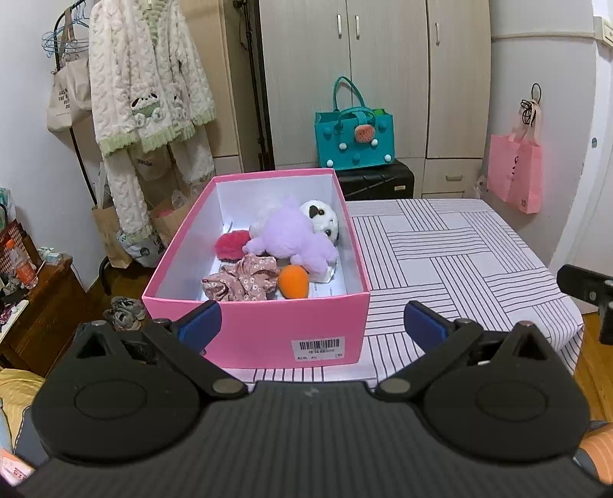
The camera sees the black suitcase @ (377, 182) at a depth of 1.044 metres.
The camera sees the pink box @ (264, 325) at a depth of 0.236 metres.
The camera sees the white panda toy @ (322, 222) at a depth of 0.407 metres.
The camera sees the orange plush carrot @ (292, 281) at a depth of 0.351 metres.
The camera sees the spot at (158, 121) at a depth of 0.819 metres.
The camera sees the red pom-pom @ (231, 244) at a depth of 0.420 metres.
